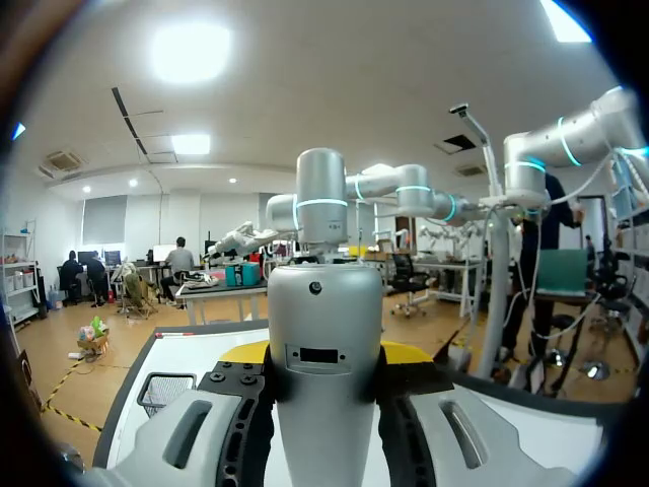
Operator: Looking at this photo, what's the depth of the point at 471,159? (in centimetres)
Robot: 309 centimeters.
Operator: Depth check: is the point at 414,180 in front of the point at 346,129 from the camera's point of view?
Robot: Yes.
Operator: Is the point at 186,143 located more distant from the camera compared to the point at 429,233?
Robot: No.
